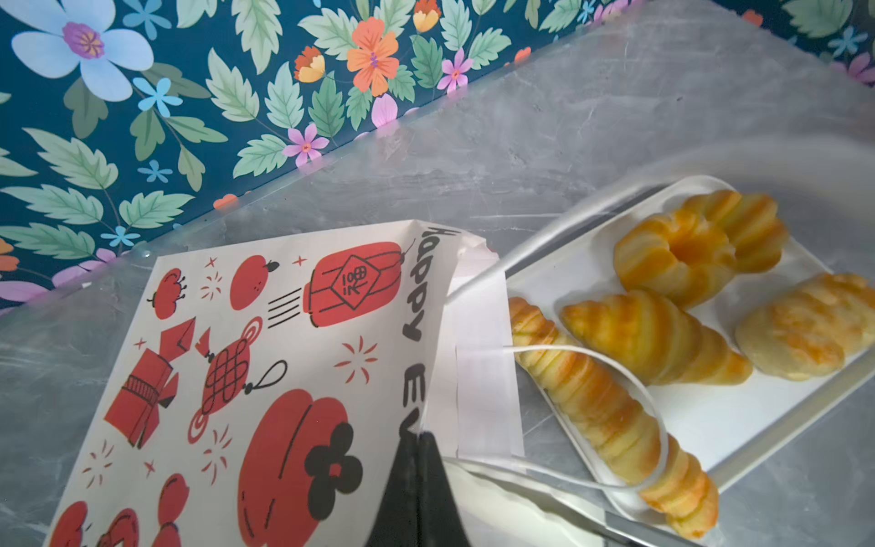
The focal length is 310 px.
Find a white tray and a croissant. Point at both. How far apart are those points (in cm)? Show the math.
White tray: at (730, 424), depth ≈ 26.1 cm
Croissant: at (636, 327), depth ≈ 25.5 cm
Gap in the image plane ≈ 11.6 cm
Depth gap = 26.1 - 25.5 = 0.6 cm
Straight-line distance = √(gap in the image plane² + depth gap²) = √(11.6² + 0.6²) = 11.6 cm
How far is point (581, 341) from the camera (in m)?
0.28
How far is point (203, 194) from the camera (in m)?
0.40
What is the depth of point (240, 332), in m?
0.18
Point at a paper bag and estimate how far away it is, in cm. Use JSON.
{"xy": [235, 314], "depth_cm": 19.6}
